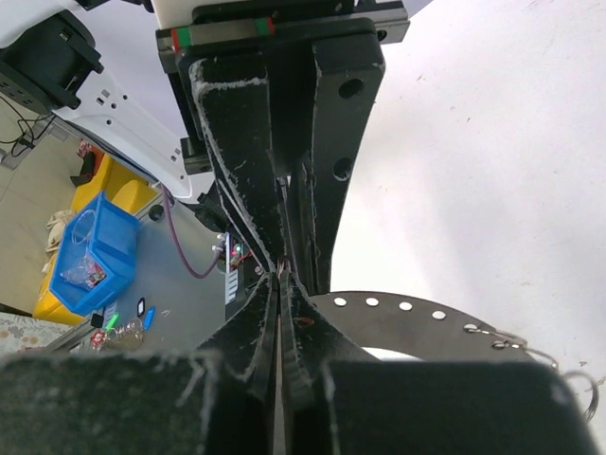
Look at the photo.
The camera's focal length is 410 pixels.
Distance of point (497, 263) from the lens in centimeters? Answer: 40.2
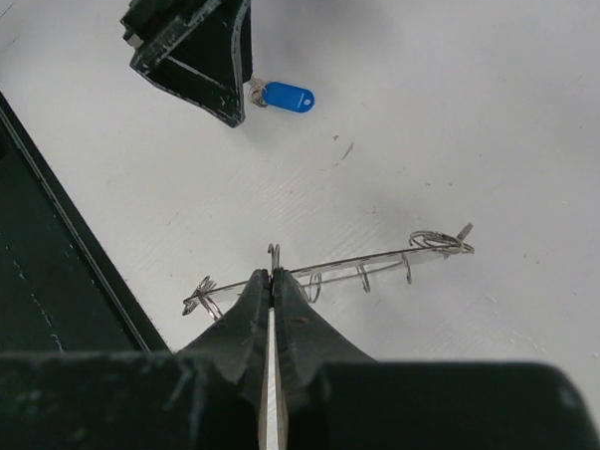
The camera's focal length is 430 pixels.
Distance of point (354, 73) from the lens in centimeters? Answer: 37.5
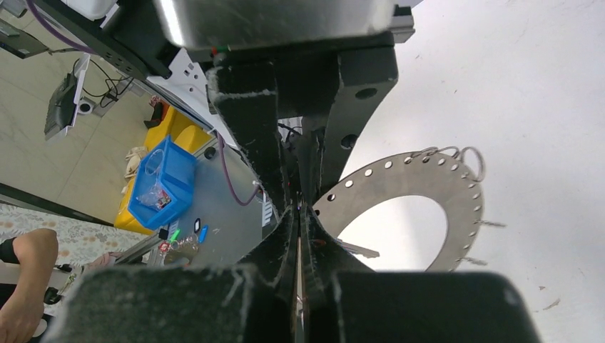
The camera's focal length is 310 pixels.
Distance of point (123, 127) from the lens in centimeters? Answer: 299.4
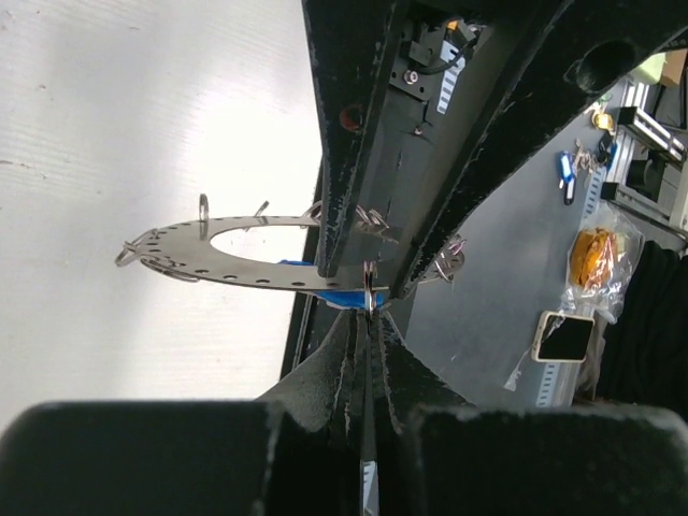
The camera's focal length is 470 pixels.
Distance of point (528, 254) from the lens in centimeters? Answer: 65.7
